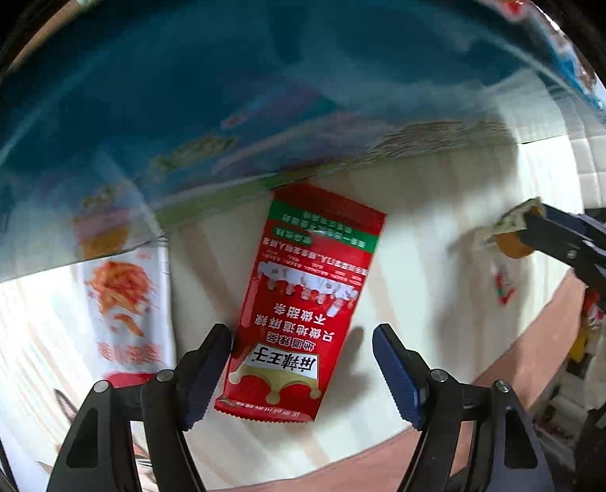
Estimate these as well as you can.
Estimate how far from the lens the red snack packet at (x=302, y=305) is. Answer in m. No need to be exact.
0.10 meters
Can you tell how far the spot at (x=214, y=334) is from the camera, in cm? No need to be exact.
8 centimeters
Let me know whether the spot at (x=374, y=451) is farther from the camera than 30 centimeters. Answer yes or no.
no
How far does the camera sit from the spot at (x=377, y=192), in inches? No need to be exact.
4 inches
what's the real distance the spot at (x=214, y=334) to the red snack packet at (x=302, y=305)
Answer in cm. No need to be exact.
4 centimeters
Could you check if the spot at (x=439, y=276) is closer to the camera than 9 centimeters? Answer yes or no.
no
